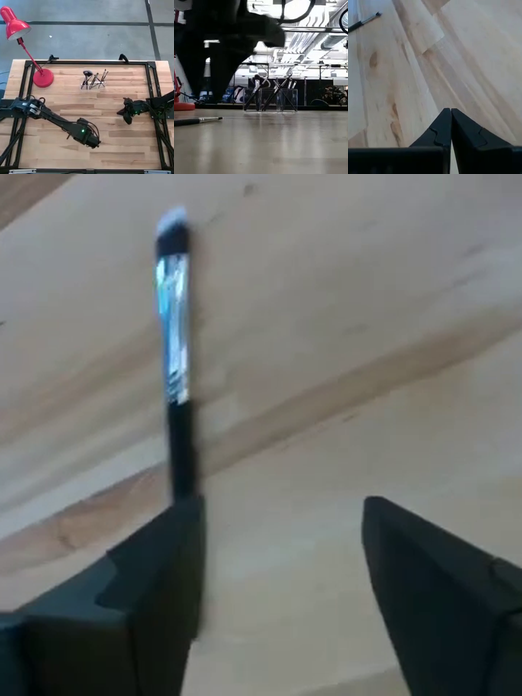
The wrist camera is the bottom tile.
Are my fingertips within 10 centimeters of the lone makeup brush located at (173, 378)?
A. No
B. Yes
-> B
